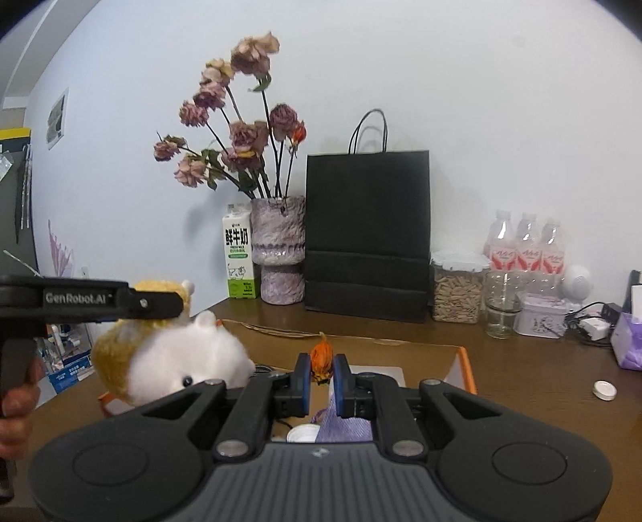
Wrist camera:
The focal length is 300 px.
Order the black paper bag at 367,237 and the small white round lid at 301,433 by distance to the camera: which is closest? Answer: the small white round lid
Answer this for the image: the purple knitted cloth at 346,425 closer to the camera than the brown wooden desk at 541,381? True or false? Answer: true
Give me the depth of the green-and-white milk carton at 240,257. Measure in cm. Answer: 70.6 cm
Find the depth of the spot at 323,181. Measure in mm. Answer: 573 mm
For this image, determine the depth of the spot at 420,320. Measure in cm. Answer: 56.2 cm
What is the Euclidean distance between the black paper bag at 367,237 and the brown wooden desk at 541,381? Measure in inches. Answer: 15.9 in
